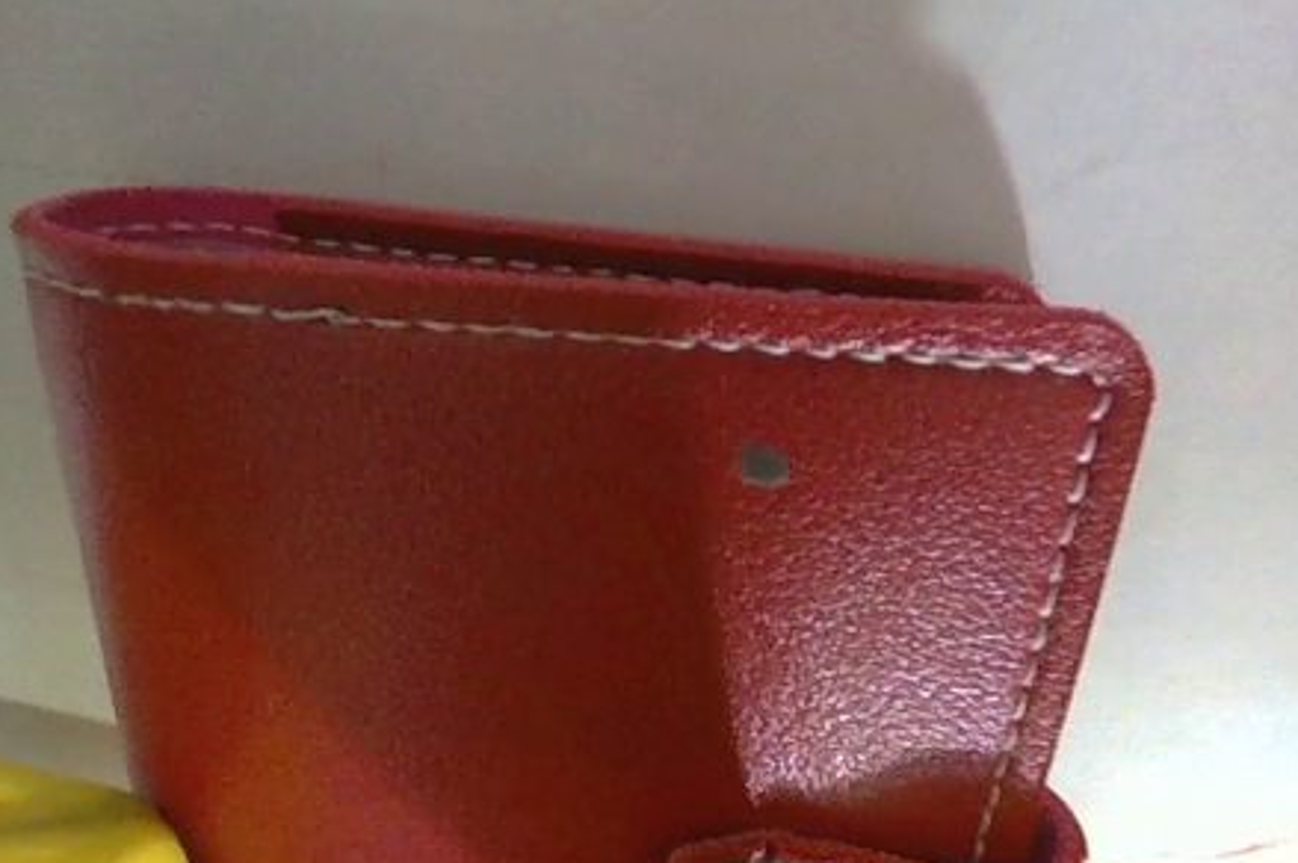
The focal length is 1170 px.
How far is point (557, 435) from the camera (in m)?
0.075
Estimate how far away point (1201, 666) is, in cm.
9.5
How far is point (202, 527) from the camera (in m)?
0.080
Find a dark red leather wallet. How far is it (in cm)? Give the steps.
Location: (560, 577)
Edges: (111, 671), (1114, 523)
Size in the image = √((1114 - 111)² + (671 - 523)²) = 1014 px
True size ≈ 7.5 cm
Distance from the camera = focal length × true size / size in the image = 1170 × 7.5 / 1014 = 8.7 cm
